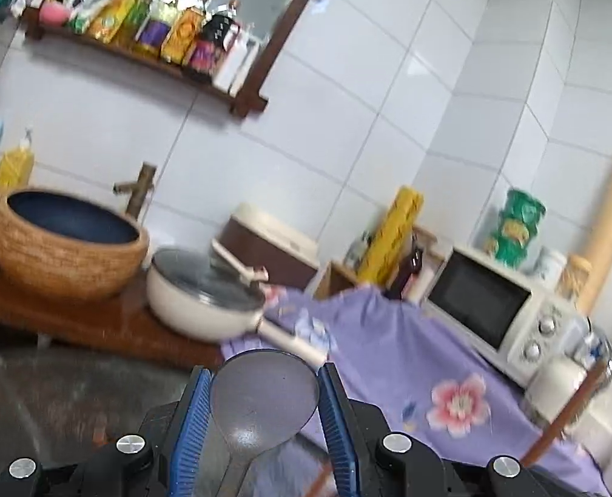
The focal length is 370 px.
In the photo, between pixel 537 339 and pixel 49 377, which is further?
pixel 537 339

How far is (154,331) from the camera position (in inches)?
28.55

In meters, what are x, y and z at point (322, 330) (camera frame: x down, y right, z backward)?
(0.196, 0.041, -0.886)

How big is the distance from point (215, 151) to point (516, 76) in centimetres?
114.6

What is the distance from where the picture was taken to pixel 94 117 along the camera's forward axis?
87.2cm

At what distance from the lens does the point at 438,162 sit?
1.368m

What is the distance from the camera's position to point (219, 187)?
111.9cm

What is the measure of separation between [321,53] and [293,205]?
1.739ft

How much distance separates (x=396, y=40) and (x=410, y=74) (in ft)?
0.469

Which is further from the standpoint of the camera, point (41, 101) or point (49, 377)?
point (41, 101)

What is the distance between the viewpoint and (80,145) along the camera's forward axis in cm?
87.8

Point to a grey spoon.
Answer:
[261,404]

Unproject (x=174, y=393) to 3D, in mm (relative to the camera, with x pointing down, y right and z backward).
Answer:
(250, -226, -582)

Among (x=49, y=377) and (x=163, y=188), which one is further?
(x=163, y=188)

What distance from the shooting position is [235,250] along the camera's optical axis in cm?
99.5

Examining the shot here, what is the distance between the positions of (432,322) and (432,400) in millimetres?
264

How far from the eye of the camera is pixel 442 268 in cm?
111.6

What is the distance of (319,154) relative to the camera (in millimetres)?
1236
